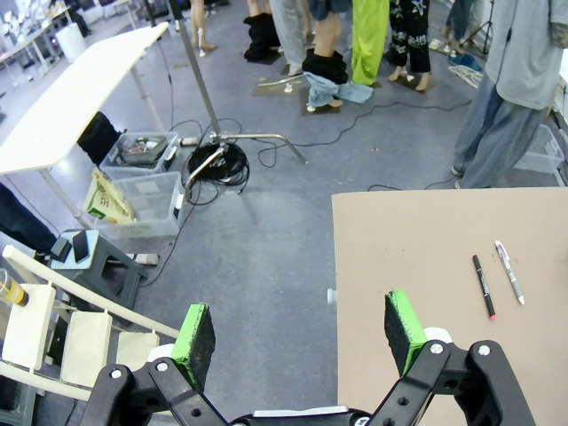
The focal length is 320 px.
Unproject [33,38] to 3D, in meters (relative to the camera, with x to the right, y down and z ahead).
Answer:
(-4.370, -3.118, 3.715)

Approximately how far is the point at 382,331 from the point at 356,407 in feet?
0.441

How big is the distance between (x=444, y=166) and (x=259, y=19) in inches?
83.00

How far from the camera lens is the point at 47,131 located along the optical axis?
1.080 m

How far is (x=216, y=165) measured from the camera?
2.007 m

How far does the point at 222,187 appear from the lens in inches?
76.73

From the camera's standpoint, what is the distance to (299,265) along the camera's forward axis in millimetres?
1574

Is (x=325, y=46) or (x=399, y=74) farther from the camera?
(x=399, y=74)

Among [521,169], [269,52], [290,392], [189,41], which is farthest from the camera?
[269,52]

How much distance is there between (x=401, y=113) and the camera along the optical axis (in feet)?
7.085

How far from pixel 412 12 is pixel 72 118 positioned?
218.9 cm

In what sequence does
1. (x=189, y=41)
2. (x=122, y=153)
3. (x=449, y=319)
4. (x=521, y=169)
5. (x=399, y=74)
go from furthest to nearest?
1. (x=399, y=74)
2. (x=122, y=153)
3. (x=521, y=169)
4. (x=189, y=41)
5. (x=449, y=319)

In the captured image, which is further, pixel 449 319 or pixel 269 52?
pixel 269 52

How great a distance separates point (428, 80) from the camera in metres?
2.248

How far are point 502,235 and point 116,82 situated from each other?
1525 mm

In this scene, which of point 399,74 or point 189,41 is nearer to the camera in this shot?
point 189,41

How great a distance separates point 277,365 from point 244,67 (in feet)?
8.595

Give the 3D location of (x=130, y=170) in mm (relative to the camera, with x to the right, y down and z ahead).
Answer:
(-1003, -305, 1940)

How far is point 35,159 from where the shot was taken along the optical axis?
974mm

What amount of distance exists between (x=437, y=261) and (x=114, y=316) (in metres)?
1.585

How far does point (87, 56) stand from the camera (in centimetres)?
157.2

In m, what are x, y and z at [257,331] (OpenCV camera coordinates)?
(-0.117, 0.520, 1.401)

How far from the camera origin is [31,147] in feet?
3.408
